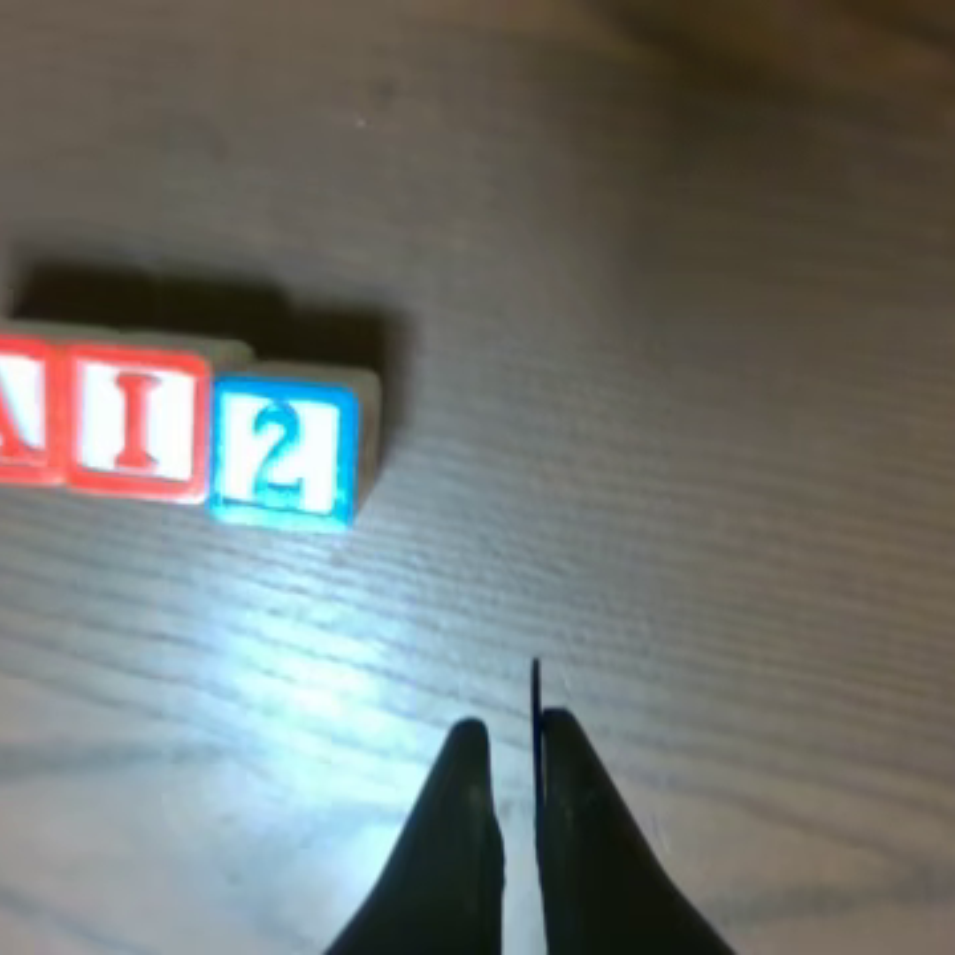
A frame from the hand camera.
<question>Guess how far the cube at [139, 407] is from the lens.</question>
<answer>It's about 17.1 centimeters away.</answer>
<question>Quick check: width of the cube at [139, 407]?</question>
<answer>Looks like 2.8 centimeters.</answer>
